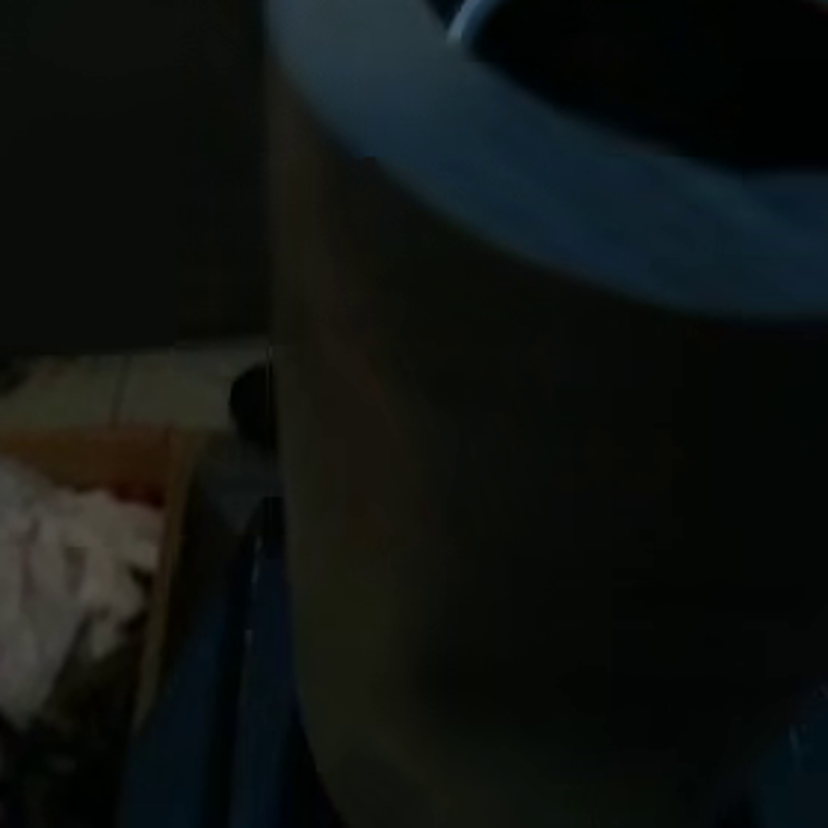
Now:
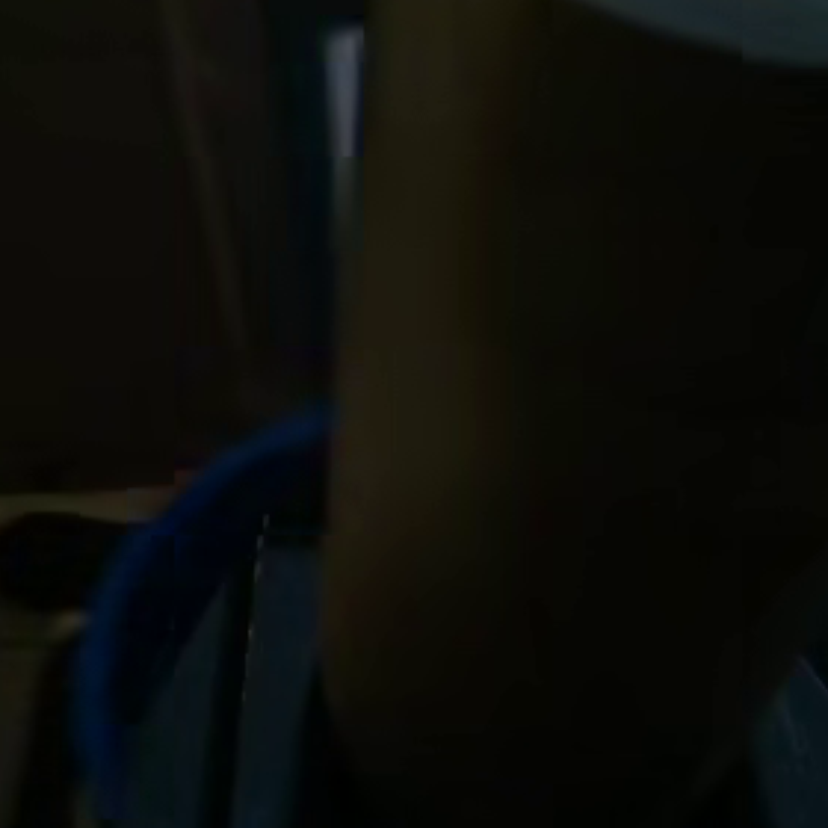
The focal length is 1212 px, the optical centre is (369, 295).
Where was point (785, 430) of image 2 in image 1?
on the gripper
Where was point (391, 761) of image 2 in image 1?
on the gripper
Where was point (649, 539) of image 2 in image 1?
on the gripper
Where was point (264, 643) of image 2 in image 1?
on the gripper
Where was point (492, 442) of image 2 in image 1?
on the gripper
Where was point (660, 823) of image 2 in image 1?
on the gripper
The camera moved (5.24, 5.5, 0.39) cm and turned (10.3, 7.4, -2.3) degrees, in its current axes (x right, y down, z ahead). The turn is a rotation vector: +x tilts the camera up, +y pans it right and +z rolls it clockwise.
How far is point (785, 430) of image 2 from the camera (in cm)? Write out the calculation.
In image 1: it moves with the camera, so can't triangulate
Estimated depth ≈ 5.6 cm
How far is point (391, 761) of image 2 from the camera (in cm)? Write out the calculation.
In image 1: it moves with the camera, so can't triangulate
Estimated depth ≈ 6.8 cm
